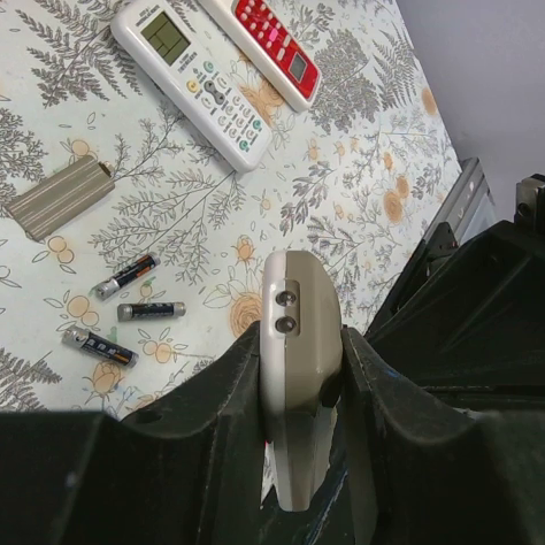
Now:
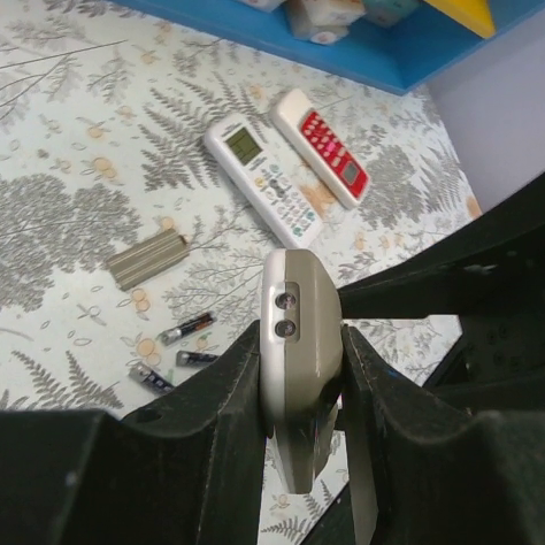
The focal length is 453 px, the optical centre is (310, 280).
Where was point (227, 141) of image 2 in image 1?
[143, 32]
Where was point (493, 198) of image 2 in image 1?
[448, 88]
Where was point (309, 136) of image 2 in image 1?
[246, 21]
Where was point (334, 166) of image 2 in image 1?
[278, 59]
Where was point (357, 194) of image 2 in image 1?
[307, 94]
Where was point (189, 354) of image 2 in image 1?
[132, 307]
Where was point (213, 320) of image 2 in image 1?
[155, 262]
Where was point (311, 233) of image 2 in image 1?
[259, 146]
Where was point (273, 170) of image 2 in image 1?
[207, 69]
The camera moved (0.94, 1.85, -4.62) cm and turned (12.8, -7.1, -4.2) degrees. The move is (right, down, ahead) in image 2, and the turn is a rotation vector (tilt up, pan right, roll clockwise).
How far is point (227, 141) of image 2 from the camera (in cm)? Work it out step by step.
Same point in image 1: (143, 32)
Lens distortion: small
Without the rotation = (143, 32) rotated by (-12.8, 7.1, 4.2) degrees = (229, 149)
Disparity in y = 149 − 141 = 8 px, too small to triangulate
Depth by eye ≈ 36.9 cm
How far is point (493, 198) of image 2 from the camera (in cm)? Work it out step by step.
Same point in image 1: (448, 88)
Lens distortion: small
Without the rotation = (448, 88) rotated by (-12.8, 7.1, 4.2) degrees = (511, 205)
Disparity in x = 511 − 493 = 18 px
Pixels from centre = 511 − 310 = 201 px
Depth = (focal length × move right − pixels from centre × move ahead) ÷ disparity = (453 × 0.94 − 201 × (-4.62)) ÷ 18 = (425.82 − (-928.62)) ÷ 18 = 1354.44 ÷ 18 = 75.2 cm
